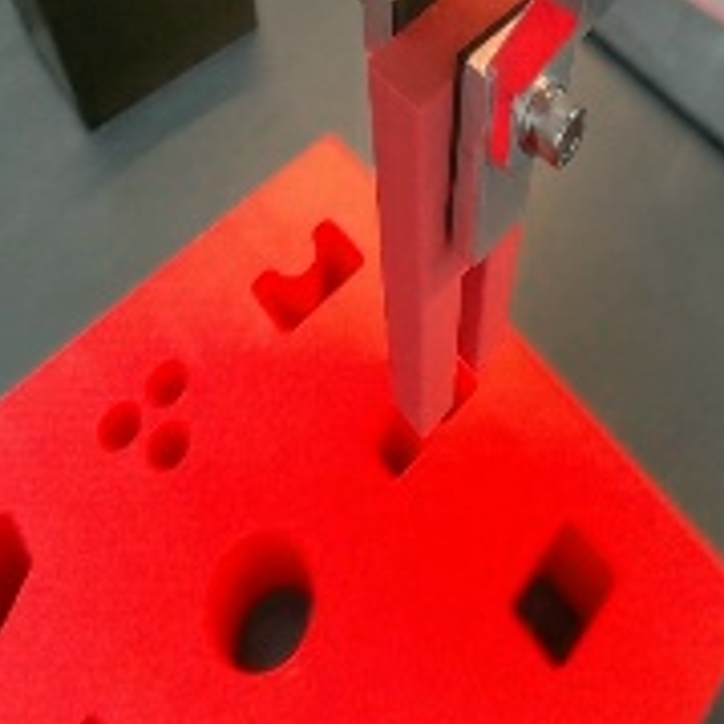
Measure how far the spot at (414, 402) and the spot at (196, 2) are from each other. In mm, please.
285mm or so.

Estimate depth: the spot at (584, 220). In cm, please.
Roughly 33.9cm from the viewpoint.

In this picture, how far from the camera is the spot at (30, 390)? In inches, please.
9.8in, roughly.

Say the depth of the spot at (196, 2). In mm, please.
About 377mm.

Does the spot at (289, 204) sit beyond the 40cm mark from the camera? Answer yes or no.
No

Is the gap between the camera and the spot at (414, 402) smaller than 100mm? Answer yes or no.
No

